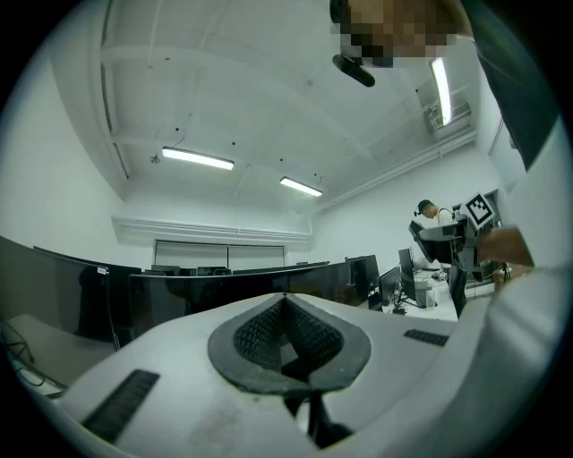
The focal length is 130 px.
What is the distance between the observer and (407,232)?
237.0cm

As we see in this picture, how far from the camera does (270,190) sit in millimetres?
3791

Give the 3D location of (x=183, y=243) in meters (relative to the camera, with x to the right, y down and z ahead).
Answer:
(-2.508, 0.376, 2.832)

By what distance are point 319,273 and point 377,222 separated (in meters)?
3.444

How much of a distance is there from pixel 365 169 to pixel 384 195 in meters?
0.864

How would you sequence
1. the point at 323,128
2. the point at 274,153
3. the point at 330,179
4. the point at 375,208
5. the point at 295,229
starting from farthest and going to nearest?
the point at 295,229 → the point at 330,179 → the point at 375,208 → the point at 274,153 → the point at 323,128

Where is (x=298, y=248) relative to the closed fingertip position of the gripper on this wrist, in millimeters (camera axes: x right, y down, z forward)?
(401, 619, 4413)

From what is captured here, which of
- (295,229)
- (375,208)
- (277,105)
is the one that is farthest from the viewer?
(295,229)

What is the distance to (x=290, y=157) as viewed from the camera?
108.12 inches

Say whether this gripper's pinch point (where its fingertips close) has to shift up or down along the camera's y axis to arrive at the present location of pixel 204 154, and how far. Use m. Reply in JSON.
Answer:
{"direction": "up", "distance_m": 1.210}

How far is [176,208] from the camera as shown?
2.594 meters

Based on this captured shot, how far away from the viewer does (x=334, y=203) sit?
12.489 ft

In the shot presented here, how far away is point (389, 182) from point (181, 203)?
501.5 centimetres

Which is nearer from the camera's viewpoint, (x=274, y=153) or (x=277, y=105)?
(x=277, y=105)

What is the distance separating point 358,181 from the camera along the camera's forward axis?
3.305 meters

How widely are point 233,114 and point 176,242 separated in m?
3.018

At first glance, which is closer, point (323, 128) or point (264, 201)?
point (323, 128)

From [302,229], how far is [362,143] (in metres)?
2.989

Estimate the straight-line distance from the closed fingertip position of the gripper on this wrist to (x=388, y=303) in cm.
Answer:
123.2

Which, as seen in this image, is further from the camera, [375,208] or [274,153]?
[375,208]

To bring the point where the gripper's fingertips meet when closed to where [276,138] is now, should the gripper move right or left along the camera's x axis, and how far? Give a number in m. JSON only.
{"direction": "left", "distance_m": 0.201}

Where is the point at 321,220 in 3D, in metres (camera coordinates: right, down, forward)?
(1.161, -0.263, 4.340)

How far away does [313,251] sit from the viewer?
176.42 inches

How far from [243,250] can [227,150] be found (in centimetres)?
253.8

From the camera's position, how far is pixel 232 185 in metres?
3.303

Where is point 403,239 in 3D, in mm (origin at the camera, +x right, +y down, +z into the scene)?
(2589, 241, 2440)

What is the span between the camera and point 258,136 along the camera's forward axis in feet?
7.087
